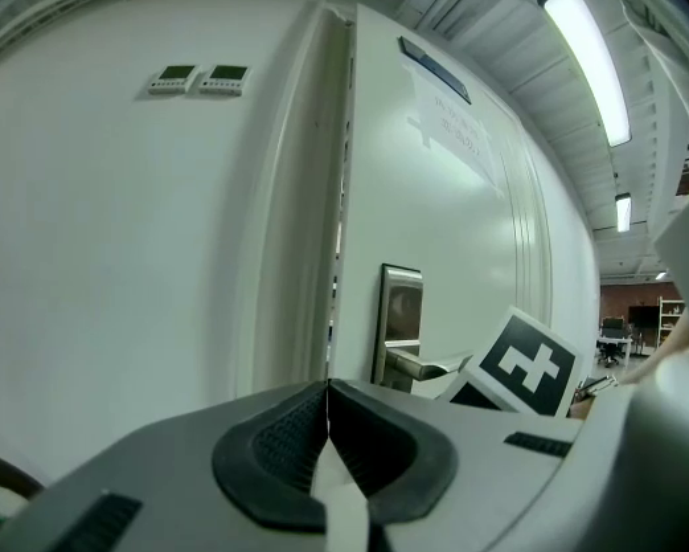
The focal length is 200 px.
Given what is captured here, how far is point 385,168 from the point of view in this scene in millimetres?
278

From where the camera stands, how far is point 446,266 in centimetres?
32.7

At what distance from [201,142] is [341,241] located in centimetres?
28.0

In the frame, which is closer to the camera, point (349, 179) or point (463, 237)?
point (349, 179)

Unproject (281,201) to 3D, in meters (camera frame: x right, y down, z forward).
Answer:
(-0.089, -0.106, 0.266)

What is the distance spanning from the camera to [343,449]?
0.09 meters

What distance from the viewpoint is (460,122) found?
420mm

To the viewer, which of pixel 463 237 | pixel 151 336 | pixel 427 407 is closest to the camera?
pixel 427 407

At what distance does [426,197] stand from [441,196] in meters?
0.04

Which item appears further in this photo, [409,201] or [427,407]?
[409,201]

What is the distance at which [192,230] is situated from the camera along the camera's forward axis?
230 mm

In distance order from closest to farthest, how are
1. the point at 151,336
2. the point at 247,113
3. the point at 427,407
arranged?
1. the point at 427,407
2. the point at 151,336
3. the point at 247,113

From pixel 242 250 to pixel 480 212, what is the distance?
487 mm

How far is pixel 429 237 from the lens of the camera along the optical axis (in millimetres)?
310

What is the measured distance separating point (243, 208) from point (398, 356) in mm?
294

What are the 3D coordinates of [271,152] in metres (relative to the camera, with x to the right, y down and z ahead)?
(-0.106, -0.188, 0.264)

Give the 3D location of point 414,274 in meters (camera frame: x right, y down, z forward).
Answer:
(0.100, -0.002, 0.280)

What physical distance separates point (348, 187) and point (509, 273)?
51.2 centimetres

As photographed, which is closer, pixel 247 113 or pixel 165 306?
pixel 165 306

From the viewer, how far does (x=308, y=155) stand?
29.1 cm

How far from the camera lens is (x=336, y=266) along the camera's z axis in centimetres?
24.1

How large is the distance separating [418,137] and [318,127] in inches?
7.23

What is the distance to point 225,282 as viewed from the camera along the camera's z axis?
0.790 ft
